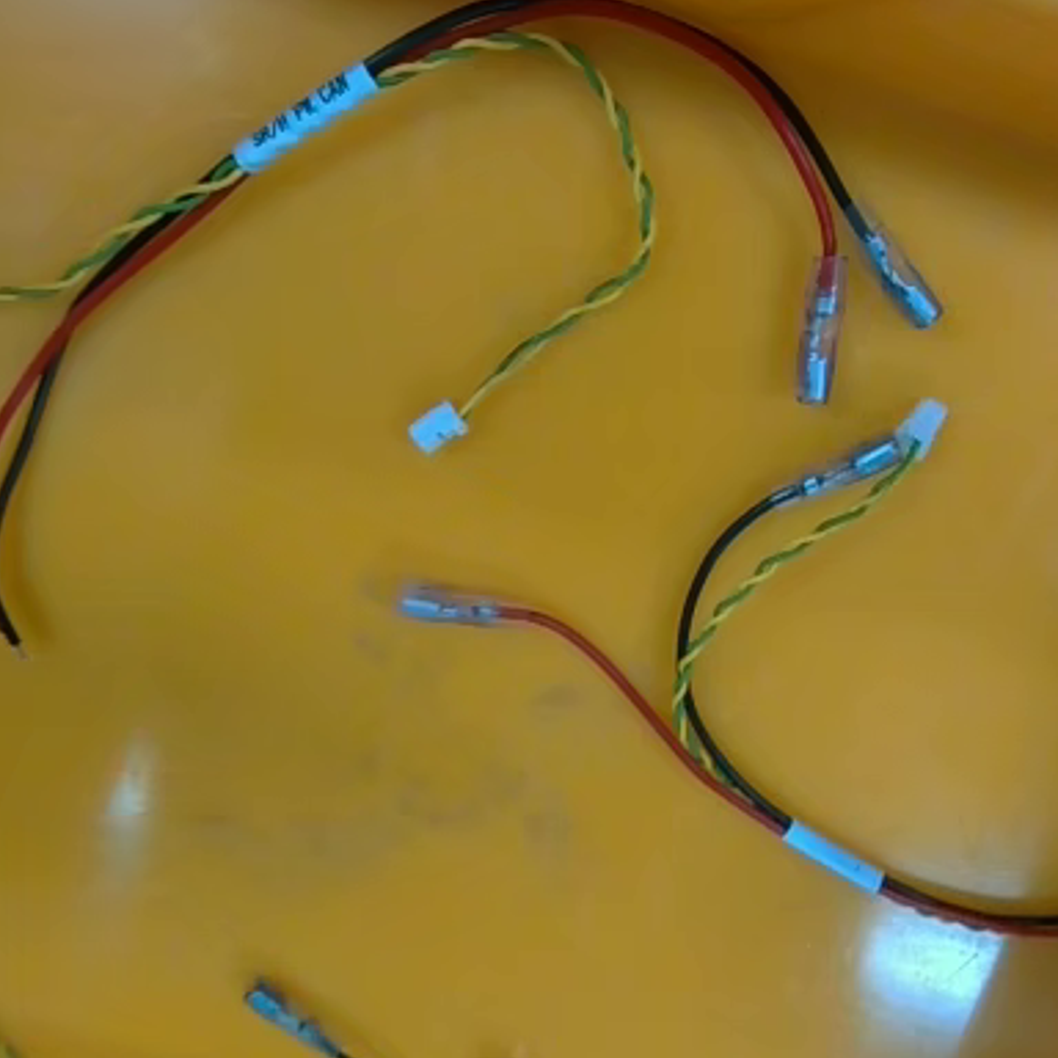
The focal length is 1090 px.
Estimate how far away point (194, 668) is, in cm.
19.9
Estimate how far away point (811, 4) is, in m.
0.119
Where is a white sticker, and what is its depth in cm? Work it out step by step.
Pixel: (359, 84)
Edges: (237, 164), (370, 75)
Apparent size = √((370 − 237)² + (164 − 75)²) = 160 px
Actual size ≈ 2.4 cm
Distance from the camera = focal length × actual size ÷ apparent size = 1090 × 2.4 ÷ 160 = 16.4 cm
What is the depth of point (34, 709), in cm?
20.4
